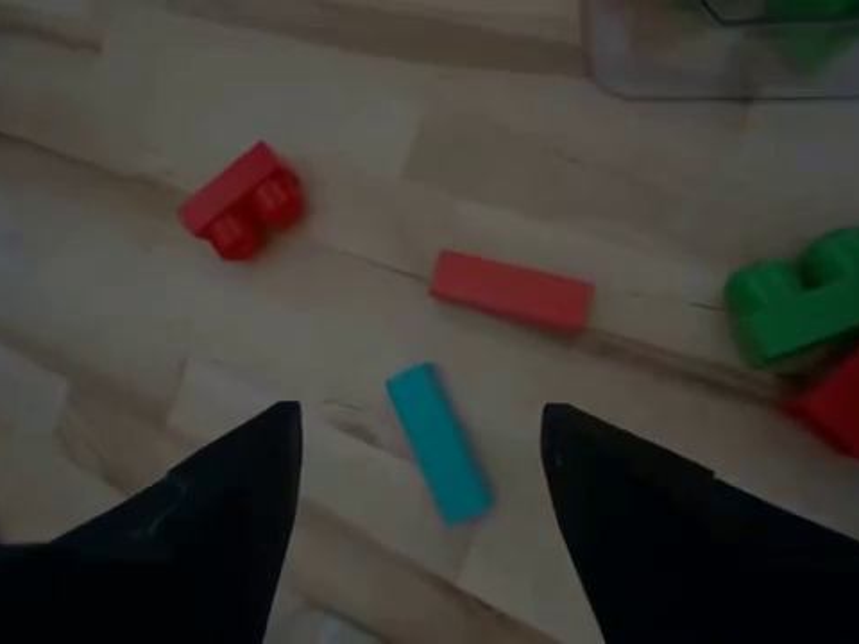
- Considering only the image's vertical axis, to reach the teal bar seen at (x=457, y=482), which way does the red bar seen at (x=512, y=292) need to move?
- Down.
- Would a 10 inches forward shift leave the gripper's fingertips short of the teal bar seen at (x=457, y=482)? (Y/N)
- N.
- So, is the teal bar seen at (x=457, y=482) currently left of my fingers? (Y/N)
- N.
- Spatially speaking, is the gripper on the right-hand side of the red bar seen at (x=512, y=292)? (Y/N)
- N.
